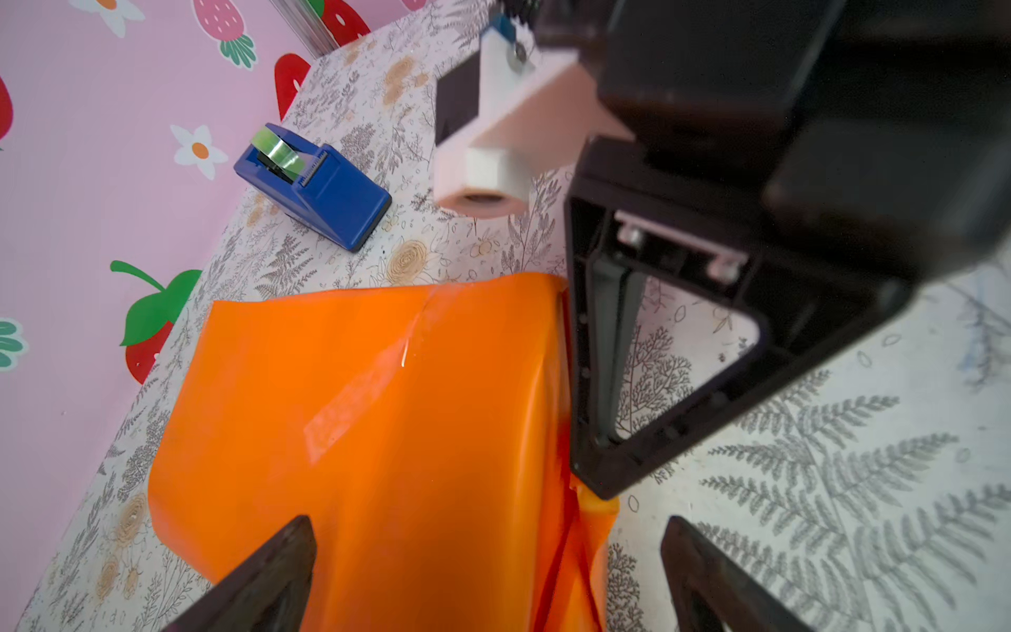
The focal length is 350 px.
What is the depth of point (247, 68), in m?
0.521
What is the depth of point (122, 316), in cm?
41.2
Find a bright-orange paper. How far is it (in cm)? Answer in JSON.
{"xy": [374, 411], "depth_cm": 13.9}
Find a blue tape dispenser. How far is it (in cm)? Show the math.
Position in the image: (303, 174)
Opposite edges: (254, 138), (374, 228)
Apparent size = √((374 − 254)² + (228 − 138)²) = 150 px
Actual size ≈ 12.8 cm
Depth = focal length × actual size ÷ apparent size = 350 × 12.8 ÷ 150 = 29.9 cm
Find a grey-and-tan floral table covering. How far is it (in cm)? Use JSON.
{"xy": [851, 492], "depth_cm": 13.3}
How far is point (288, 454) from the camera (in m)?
0.150
